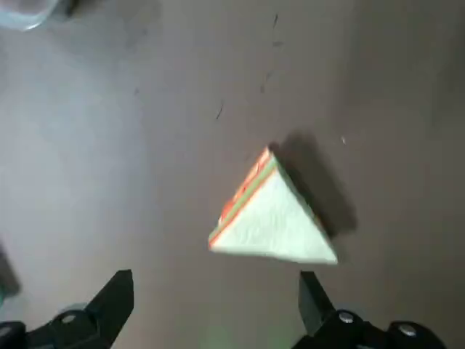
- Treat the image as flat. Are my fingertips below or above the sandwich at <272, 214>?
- Below.
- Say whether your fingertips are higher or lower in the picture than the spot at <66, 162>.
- Lower.
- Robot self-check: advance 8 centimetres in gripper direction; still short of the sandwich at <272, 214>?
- Yes.
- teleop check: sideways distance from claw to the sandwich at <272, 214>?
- Right 0.048 metres.
